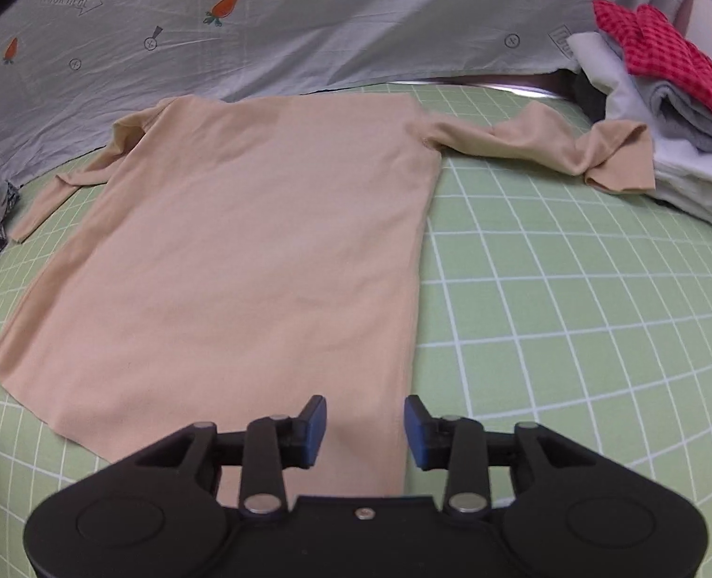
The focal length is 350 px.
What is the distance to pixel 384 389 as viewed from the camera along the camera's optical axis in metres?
0.181

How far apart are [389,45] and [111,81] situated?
485 mm

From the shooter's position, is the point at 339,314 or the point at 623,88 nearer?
the point at 339,314

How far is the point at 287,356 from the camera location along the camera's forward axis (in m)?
0.197

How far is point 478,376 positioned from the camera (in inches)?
7.19

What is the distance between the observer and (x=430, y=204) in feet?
0.904

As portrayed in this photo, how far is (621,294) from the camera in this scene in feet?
0.686

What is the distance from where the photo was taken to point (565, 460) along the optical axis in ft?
0.217

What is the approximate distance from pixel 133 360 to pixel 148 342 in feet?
0.054

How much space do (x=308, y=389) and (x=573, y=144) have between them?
0.358 meters

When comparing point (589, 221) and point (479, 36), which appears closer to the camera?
point (589, 221)

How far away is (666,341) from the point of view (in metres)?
0.180

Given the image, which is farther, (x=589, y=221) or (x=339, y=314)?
(x=589, y=221)

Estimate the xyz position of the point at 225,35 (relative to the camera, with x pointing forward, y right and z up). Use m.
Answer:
(0.403, -0.201, 0.392)

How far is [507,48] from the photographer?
0.412m

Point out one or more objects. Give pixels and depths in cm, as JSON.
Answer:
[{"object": "beige long-sleeved shirt", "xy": [248, 253], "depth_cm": 24.8}, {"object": "pale grey printed sheet", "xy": [313, 32], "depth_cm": 41.7}, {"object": "green grid mat", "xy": [572, 319], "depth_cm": 20.0}]

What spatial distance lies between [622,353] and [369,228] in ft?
0.668

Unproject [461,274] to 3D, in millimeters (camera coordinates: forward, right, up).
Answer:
(228, 71, 10)
